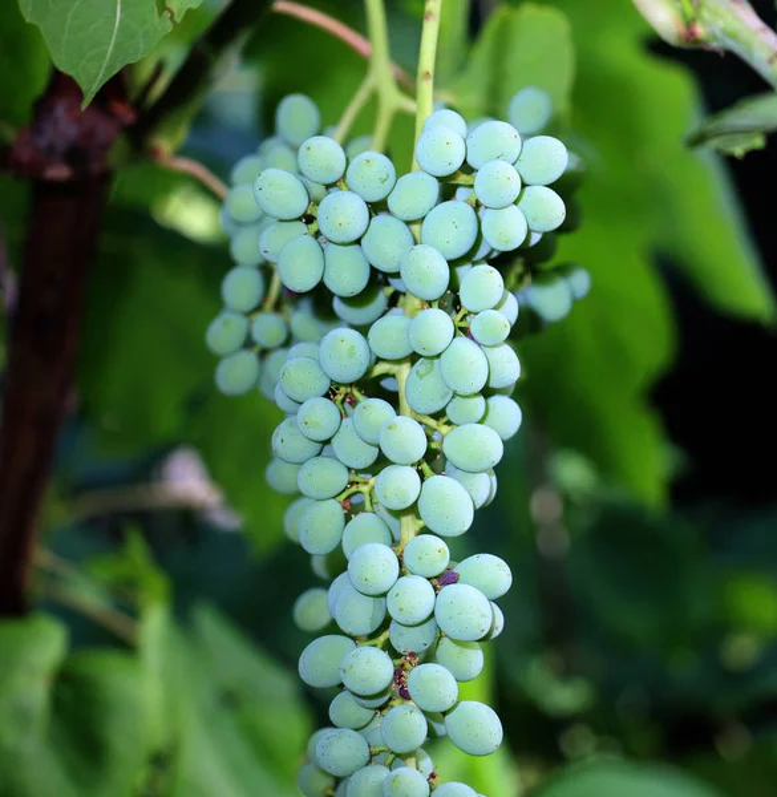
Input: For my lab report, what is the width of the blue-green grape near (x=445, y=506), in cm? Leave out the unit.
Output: 1.2
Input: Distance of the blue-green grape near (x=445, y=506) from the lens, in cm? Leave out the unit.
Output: 35.9
